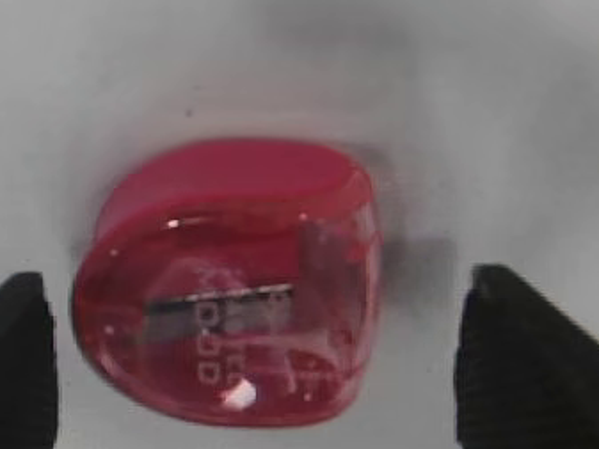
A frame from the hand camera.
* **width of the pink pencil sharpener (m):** 0.039
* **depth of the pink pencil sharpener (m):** 0.111
